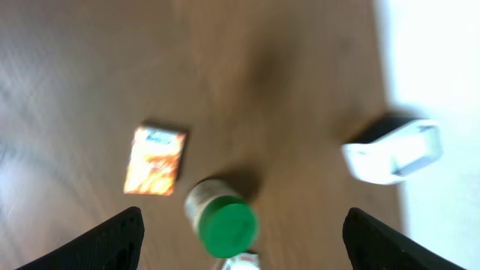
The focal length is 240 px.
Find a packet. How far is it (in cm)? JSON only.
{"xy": [155, 159], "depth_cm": 29.2}
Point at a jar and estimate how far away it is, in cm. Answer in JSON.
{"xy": [221, 221], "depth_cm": 26.5}
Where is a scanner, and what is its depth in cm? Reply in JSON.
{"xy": [394, 152], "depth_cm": 39.6}
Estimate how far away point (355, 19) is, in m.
0.402
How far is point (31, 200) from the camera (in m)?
0.256
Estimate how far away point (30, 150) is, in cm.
24.8
